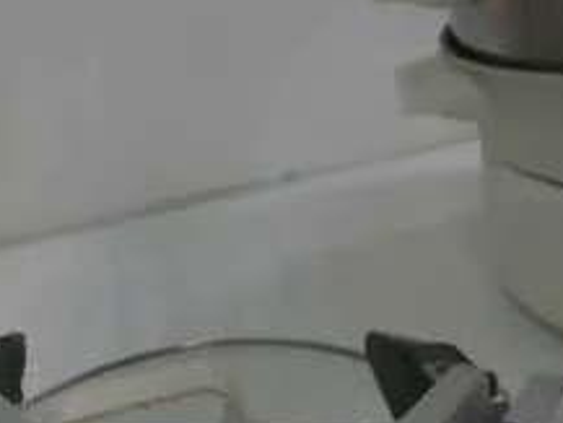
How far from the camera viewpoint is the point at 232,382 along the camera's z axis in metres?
0.477

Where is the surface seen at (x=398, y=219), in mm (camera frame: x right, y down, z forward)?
(82, 5, 646)

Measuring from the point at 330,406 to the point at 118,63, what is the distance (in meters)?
0.386

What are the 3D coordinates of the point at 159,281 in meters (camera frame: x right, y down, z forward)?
(-0.090, 0.050, 0.616)

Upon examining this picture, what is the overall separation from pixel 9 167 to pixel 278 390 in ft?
1.256

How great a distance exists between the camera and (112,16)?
0.699 meters

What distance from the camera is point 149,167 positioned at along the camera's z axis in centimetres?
74.7

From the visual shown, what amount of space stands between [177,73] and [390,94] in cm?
18.4

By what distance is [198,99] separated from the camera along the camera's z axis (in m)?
0.733

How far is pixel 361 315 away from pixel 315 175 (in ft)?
0.852

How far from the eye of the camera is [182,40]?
2.341ft

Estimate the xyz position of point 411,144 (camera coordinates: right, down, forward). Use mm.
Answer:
(110, -60, 769)

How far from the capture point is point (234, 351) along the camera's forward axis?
50.7cm

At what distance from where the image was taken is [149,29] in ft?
2.318

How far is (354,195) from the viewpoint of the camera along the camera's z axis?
0.706 meters

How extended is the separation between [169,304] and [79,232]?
19.6 centimetres

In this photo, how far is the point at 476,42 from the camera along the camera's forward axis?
17.29 inches

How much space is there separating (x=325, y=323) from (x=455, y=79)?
16.5cm
